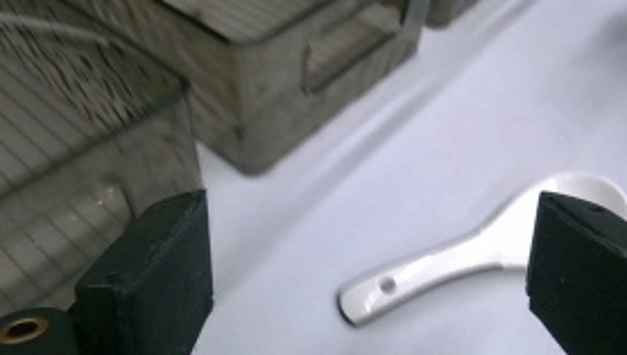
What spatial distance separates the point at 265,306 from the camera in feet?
0.653

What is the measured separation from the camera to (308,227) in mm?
225

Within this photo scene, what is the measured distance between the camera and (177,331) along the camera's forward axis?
0.270ft

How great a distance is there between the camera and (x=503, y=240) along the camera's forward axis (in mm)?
209

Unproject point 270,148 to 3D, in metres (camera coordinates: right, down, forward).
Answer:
(-0.020, -0.014, 0.236)

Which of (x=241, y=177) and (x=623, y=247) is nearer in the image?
(x=623, y=247)

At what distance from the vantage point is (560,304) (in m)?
0.087

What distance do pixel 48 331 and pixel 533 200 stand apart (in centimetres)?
21.1

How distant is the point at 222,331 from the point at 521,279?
0.425 feet

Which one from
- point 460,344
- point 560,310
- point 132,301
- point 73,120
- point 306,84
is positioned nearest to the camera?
point 132,301

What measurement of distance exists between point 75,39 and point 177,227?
16.4 centimetres

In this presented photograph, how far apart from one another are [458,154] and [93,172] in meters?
0.179

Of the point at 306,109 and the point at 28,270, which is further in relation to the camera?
the point at 306,109

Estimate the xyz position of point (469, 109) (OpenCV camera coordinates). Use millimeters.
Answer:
(90, -39, 282)

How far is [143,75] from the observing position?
18.8cm

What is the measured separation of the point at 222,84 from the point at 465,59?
17.7 cm

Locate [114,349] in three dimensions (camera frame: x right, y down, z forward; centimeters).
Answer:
(-2.7, 2.4, 6.7)

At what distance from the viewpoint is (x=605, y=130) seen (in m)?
0.276

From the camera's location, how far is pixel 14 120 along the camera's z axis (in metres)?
0.258

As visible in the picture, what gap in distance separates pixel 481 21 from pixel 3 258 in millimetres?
315

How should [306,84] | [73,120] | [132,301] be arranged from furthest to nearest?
[73,120]
[306,84]
[132,301]

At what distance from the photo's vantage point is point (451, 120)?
0.903 ft
